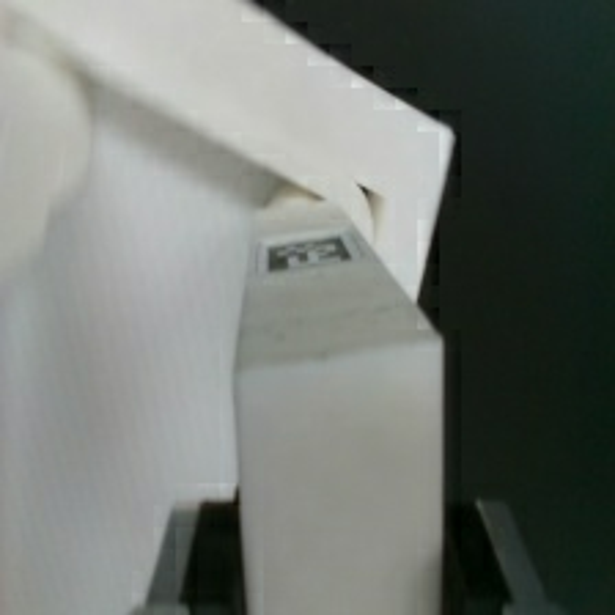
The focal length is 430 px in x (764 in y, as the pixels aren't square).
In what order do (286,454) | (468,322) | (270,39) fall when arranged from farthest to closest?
(468,322), (270,39), (286,454)

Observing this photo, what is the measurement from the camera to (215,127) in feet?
0.51

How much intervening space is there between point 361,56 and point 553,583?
18.6 cm

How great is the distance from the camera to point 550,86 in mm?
190

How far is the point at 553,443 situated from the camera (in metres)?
0.22

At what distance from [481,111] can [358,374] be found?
5.83 inches

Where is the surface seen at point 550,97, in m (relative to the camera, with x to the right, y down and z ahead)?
(0.104, -0.051, 0.191)

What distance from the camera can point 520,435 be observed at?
0.22 metres

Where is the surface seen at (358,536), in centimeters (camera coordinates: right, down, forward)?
(0.8, 2.2, 7.2)

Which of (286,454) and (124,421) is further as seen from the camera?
(124,421)

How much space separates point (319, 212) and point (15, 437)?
14.7 centimetres

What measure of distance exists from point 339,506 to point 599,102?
0.19m

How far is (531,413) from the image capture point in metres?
0.21

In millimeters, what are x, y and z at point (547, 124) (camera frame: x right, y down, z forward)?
(104, -44, 192)

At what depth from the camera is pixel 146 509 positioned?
20.4 centimetres

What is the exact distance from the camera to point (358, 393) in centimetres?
6.8

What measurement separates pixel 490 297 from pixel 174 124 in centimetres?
14.7

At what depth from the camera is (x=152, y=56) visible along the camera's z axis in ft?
0.49

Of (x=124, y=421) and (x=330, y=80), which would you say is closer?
(x=330, y=80)

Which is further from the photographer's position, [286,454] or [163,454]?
[163,454]

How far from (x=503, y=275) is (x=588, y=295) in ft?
0.14

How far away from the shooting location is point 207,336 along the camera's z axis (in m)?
0.19

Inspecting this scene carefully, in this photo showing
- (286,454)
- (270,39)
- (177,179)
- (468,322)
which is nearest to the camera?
(286,454)
